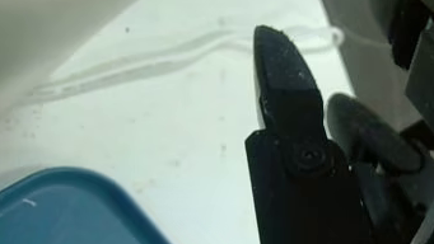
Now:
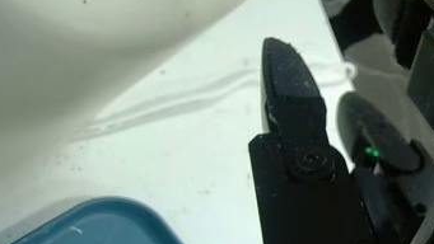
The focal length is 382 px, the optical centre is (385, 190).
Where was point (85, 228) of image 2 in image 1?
[40, 200]
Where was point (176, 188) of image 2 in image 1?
[142, 159]
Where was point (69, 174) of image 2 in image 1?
[20, 141]
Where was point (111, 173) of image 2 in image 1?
[68, 141]
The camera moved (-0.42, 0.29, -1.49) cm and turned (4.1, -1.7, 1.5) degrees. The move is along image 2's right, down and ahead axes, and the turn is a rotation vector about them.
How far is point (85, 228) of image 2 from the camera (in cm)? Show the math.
In image 1: (40, 200)
Lens distortion: too large to triangulate
Estimated depth ≈ 21.4 cm
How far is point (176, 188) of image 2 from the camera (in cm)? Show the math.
In image 1: (142, 159)
Lens distortion: small
With the camera's turn undone = (142, 159) rotated by (-4.1, 1.7, -1.5) degrees = (158, 193)
Disparity in x = 158 - 176 = -18 px
Pixels from centre = 158 - 385 = -227 px
Depth = (focal length × move right - pixels from centre × move ahead) / disparity = (382 × (-0.42) - (-227) × (-1.49)) / (-18) = (-160.44 - 338.23) / (-18) = -498.67 / (-18) = 27.7 cm
